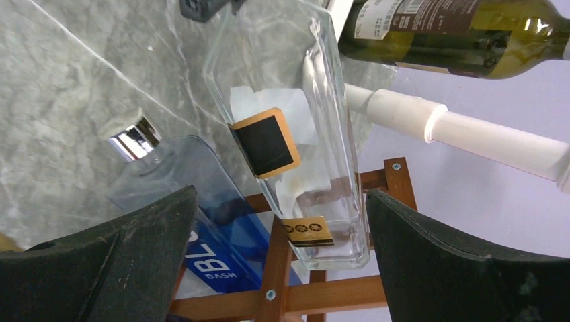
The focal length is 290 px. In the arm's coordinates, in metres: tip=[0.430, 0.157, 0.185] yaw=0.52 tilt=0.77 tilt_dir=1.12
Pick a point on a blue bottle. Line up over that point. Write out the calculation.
Blue bottle: pixel (173, 164)
Spot straight below the gripper: (165, 113)
Gap right in the picture ≈ -0.026 m (measured parallel to the ground, though from here the point appears right of the landing spot)
Gap up in the picture ≈ -0.009 m
Picture right, in the arm's axes = (cos(yaw), sin(yaw)) = (cos(0.52), sin(0.52)) = (0.868, 0.497)
Picture up, in the arm's axes = (-sin(yaw), cos(yaw)) = (-0.497, 0.868)
Move = gap right * picture right + gap up * picture up = -0.026 * (0.868, 0.497) + (-0.009) * (-0.497, 0.868) = (-0.018, -0.021) m
New position = tip + move = (0.430, 0.157) + (-0.018, -0.021) = (0.412, 0.136) m
Distance to move = sqrt((-0.018)^2 + (-0.021)^2) = 0.028 m
Lined up to begin with (within 0.02 m)? 0.028 >= 0.02, so no
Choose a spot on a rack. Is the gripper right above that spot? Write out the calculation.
Rack: pixel (277, 303)
Spot straight below the gripper: (165, 113)
Gap right in the picture ≈ 0.008 m
Gap up in the picture ≈ -0.103 m
Picture right, in the arm's axes = (cos(yaw), sin(yaw)) = (cos(0.52), sin(0.52)) = (0.868, 0.497)
Picture up, in the arm's axes = (-sin(yaw), cos(yaw)) = (-0.497, 0.868)
Move = gap right * picture right + gap up * picture up = 0.008 * (0.868, 0.497) + (-0.103) * (-0.497, 0.868) = (0.058, -0.085) m
New position = tip + move = (0.430, 0.157) + (0.058, -0.085) = (0.488, 0.072) m
Distance to move = sqrt(0.058^2 + (-0.085)^2) = 0.103 m
Lined up (within 0.02 m)? 0.103 >= 0.02, so no
